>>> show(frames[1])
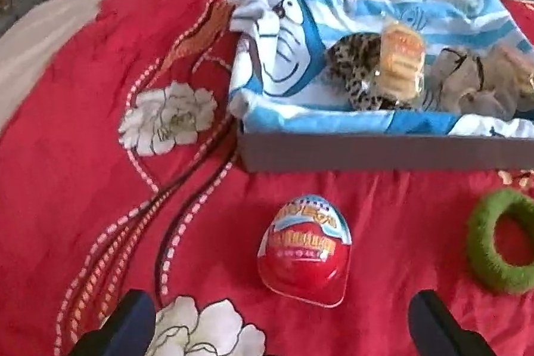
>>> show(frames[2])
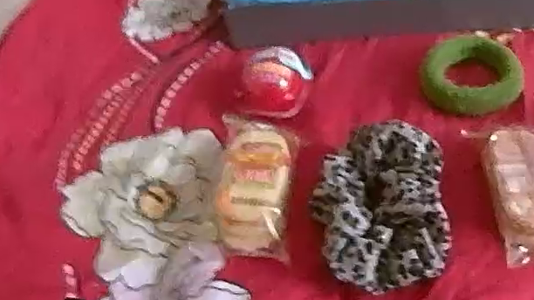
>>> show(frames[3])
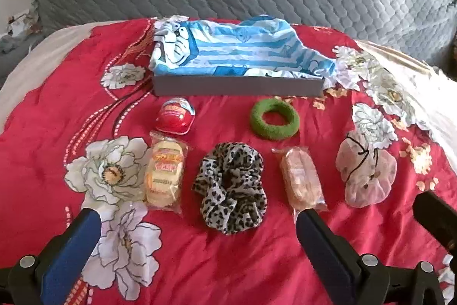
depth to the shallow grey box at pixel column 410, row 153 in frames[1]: 25.3 cm.
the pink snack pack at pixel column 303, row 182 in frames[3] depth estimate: 23.9 cm.
